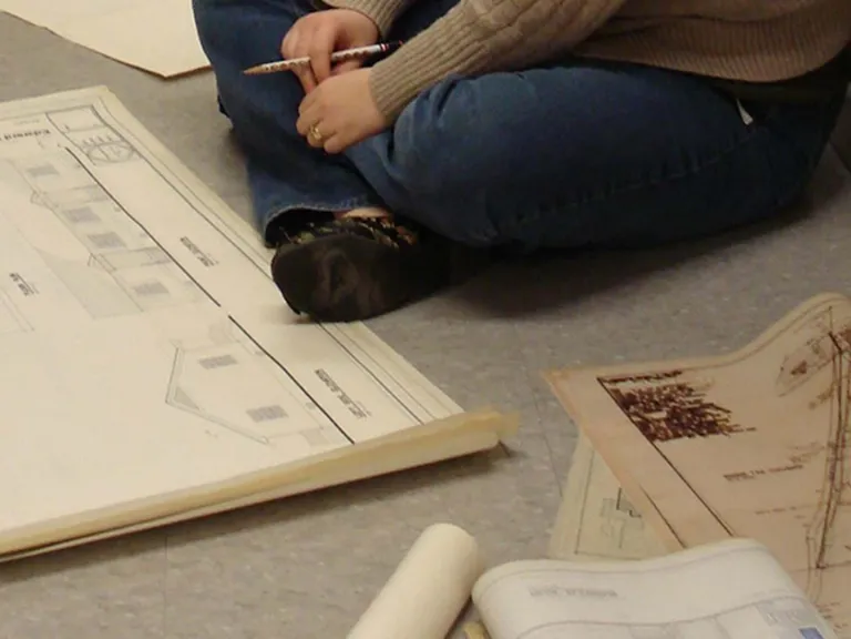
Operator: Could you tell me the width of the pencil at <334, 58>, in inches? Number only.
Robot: 0.3
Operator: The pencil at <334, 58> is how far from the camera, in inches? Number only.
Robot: 73.6
